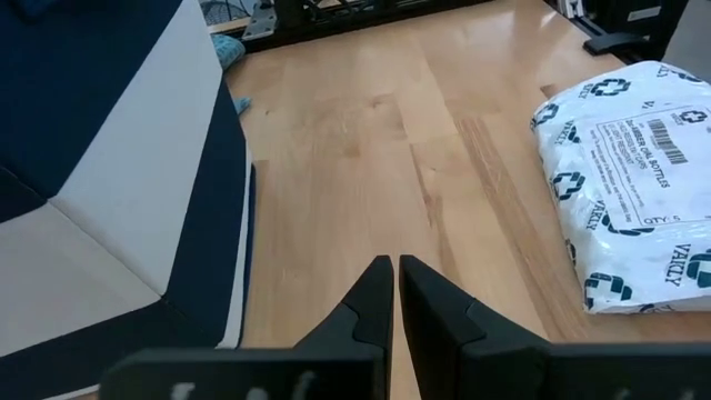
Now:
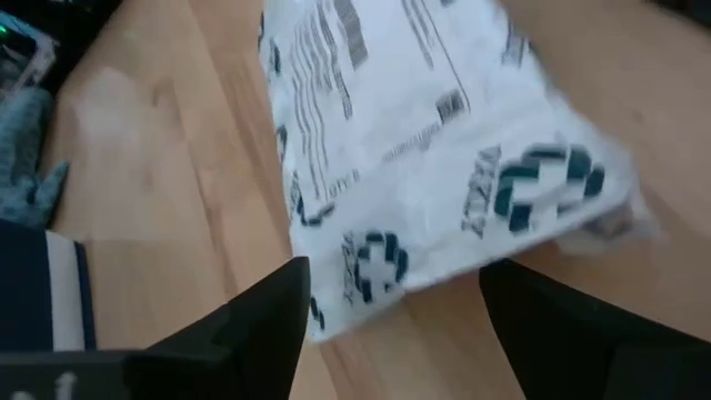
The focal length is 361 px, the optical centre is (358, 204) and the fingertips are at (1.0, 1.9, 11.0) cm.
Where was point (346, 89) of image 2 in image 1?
[661, 171]
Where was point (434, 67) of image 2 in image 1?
out of view
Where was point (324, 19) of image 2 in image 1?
[638, 130]
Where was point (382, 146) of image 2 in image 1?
[705, 210]
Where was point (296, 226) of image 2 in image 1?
[599, 231]
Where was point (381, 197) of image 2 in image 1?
[709, 234]
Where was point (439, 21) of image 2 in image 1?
out of view
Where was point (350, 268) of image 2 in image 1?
[682, 264]
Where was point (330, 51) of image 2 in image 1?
[641, 147]
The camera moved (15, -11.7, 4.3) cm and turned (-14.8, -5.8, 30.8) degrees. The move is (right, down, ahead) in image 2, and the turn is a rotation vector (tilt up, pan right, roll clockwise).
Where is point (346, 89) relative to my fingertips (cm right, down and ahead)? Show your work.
In image 1: (661, 171)
Lens distortion: small
Without the rotation = (661, 171) rotated by (14.8, 5.8, -30.8) degrees = (670, -135)
Shift in x = 670 - 346 = 324 px
Pixels from centre = 670 - 358 = 312 px
Depth = (focal length * move right - pixels from centre * move ahead) / shift = (361 * 15 - 312 * 4.3) / 324 = (5415 - 1341.6) / 324 = 4073.4 / 324 = 12.6 cm
Right of the camera = (x - centre x) * depth / focal length = (346 - 358) * 12.6 / 361 = -0.4 cm
Down from the camera = (y - centre y) * depth / focal length = (89 - 204) * 12.6 / 361 = -4.0 cm
Offset = (right, down, depth) - fingertips = (-0.4, -4.0, 12.6) - (1.0, 1.9, 11.0) = (-1.4, -5.9, 1.6) cm
Is that point where the fingertips would close? no
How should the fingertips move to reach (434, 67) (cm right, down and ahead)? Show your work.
In image 1: out of view, so can't triangulate
Estimated depth ≈ 9.8 cm
Right of the camera = (x - centre x) * depth / focal length = (434 - 358) * 9.8 / 361 = 2.1 cm
Down from the camera = (y - centre y) * depth / focal length = (67 - 204) * 9.8 / 361 = -3.7 cm
Offset = (right, down, depth) - fingertips = (2.1, -3.7, 9.8) - (1.0, 1.9, 11.0) = (1.1, -5.6, -1.2) cm
Is that point where the fingertips would close? no
